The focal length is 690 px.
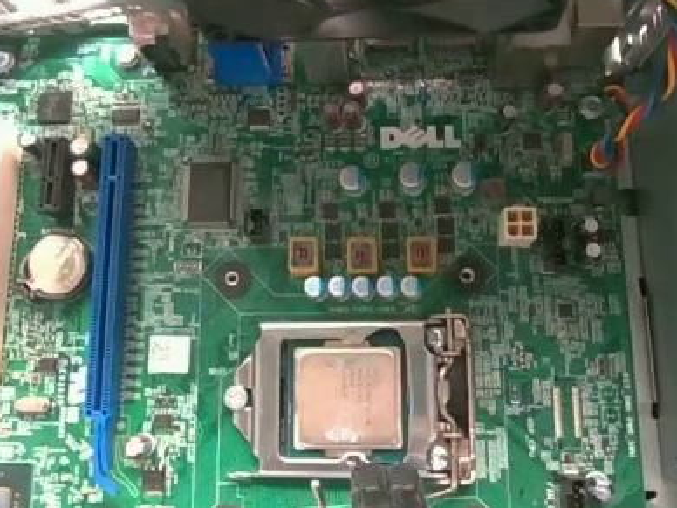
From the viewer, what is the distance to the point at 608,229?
0.207 m

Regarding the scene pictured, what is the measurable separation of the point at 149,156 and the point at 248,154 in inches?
1.28

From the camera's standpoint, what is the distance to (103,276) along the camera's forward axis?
0.207 metres

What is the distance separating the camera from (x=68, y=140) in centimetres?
21.7

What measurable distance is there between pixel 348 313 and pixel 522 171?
69mm

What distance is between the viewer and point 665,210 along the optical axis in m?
0.195

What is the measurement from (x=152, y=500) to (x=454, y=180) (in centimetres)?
12.9

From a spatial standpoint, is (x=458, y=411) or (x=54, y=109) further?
(x=54, y=109)

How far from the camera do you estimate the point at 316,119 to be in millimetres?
220

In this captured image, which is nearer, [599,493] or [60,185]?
[599,493]

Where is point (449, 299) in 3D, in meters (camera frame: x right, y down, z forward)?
(0.033, 0.013, 0.207)

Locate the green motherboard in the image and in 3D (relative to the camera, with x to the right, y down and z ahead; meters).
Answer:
(225, 271), at (-0.035, 0.005, 0.214)

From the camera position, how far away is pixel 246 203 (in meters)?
0.217

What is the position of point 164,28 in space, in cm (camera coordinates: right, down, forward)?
(-5.2, -6.7, 20.4)

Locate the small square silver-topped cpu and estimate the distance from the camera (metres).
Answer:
(348, 398), 0.199 metres

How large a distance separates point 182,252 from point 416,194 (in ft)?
0.245

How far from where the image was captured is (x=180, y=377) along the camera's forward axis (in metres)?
0.209

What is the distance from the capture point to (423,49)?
0.220m
